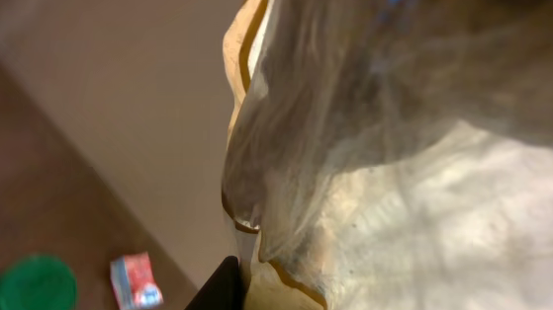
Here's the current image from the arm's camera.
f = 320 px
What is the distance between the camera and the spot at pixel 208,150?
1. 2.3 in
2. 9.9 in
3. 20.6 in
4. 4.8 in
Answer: 3. 20.6 in
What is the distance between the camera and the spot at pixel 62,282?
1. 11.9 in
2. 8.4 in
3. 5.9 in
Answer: 1. 11.9 in
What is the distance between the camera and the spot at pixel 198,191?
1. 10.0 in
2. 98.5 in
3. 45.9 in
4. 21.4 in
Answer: 4. 21.4 in
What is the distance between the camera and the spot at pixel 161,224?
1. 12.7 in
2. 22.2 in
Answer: 2. 22.2 in
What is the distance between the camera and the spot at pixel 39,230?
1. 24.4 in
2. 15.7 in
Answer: 2. 15.7 in
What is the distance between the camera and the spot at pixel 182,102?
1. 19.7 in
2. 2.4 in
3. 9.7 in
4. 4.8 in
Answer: 1. 19.7 in
